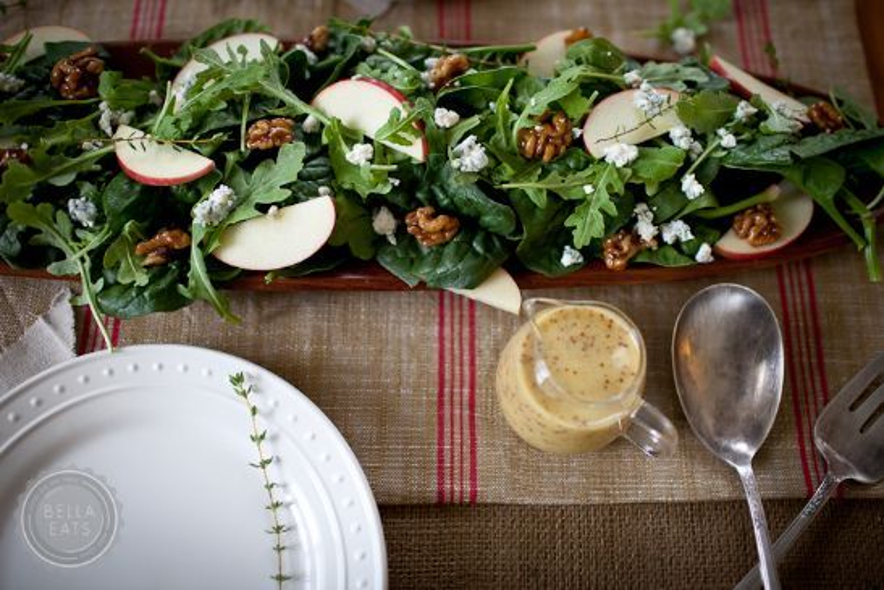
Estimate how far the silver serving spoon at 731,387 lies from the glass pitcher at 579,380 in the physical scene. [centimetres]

9.7

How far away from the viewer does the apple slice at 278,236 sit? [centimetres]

65.6

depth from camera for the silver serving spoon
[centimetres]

68.4

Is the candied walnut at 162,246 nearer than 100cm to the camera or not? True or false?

true

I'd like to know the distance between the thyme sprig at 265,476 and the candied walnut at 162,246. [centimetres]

13.4

